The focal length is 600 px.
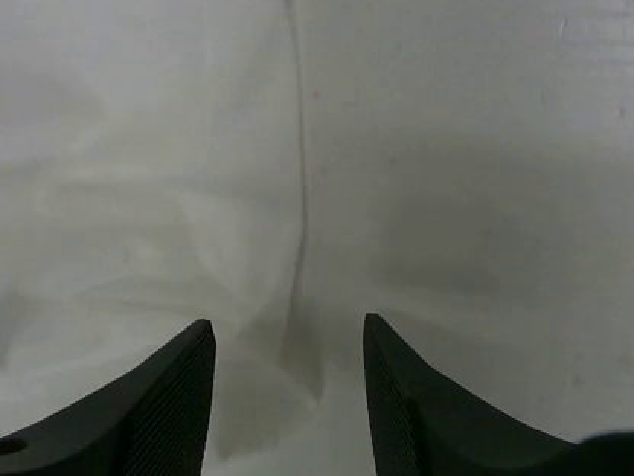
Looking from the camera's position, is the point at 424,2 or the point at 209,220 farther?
the point at 209,220

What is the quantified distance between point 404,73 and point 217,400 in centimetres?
11.6

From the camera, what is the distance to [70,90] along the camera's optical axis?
0.648 ft

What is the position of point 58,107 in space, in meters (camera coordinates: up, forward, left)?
(0.044, 0.201, 0.087)

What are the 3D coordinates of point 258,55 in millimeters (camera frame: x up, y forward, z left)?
(50, 164, 16)

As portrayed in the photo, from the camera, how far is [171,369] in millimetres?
109

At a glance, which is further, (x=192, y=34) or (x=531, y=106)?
(x=192, y=34)

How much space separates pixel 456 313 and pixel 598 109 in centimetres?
5.7

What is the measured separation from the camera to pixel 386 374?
0.113 meters

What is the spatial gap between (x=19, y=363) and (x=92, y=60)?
0.126 metres

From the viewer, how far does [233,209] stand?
0.176m

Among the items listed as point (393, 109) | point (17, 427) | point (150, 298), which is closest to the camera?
point (393, 109)

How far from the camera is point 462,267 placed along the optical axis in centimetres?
14.9

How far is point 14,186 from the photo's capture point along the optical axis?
21.8 centimetres

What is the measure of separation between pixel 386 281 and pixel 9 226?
15.0 cm

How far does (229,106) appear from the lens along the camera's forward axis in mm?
171

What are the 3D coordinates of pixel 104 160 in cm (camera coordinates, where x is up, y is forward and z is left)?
(2.5, 19.6, 7.0)

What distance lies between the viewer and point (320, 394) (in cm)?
17.4

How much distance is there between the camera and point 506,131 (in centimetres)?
13.9

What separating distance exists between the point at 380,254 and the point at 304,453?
68 millimetres

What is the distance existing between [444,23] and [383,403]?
0.287 feet

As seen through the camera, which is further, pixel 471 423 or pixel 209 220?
pixel 209 220

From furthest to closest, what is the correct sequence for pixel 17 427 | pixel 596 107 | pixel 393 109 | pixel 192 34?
pixel 17 427, pixel 192 34, pixel 393 109, pixel 596 107
